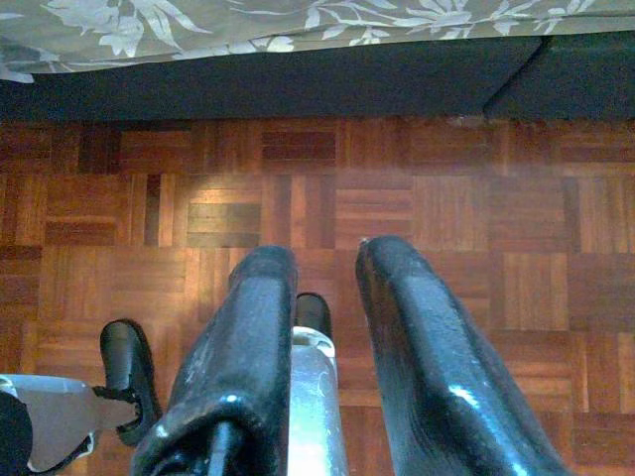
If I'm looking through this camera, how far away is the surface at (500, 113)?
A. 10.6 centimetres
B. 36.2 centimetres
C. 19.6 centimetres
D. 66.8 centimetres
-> D
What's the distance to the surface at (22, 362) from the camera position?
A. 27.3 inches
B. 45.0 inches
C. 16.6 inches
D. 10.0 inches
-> A
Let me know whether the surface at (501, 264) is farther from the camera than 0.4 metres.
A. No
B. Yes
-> B
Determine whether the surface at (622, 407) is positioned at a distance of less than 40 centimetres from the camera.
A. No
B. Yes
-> A
